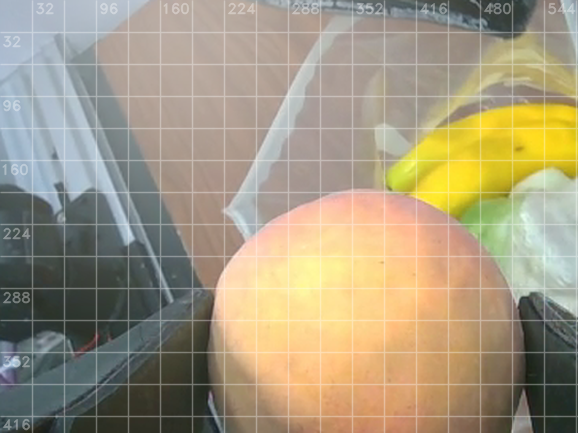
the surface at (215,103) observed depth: 0.55 m
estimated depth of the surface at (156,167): 0.56 m
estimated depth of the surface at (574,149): 0.31 m
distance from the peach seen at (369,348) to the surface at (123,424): 0.04 m
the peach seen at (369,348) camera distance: 0.11 m
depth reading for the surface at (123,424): 0.10 m
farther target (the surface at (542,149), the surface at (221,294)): the surface at (542,149)
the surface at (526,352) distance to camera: 0.13 m
